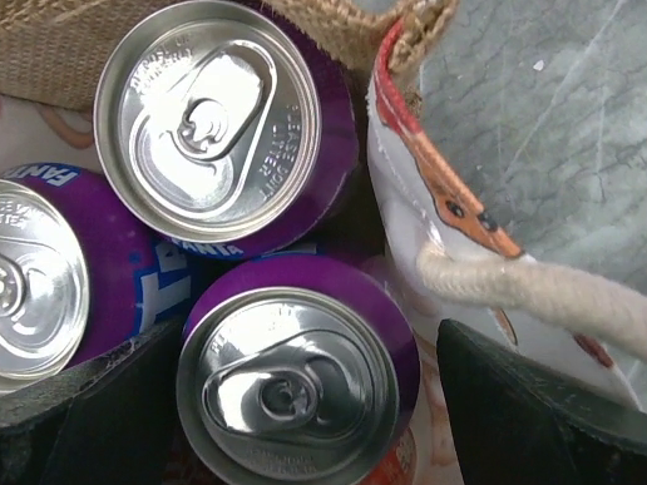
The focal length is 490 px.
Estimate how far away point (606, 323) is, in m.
0.071
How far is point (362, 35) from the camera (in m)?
0.079
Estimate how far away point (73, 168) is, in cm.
13.1
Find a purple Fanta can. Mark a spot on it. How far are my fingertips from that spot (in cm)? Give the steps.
Where the fingertips would meet: at (322, 331), depth ≈ 14.9 cm
Purple Fanta can: at (226, 127), depth ≈ 10.9 cm
Forward = object depth - fingertip depth = 10.9 - 14.9 = -4.0 cm
Right of the fingertips ≈ -2.2 cm
Down from the fingertips ≈ -5.0 cm
Distance = √(forward² + right² + down²) = √((-4.0)² + (-2.2)² + (-5.0)²) = 6.8 cm
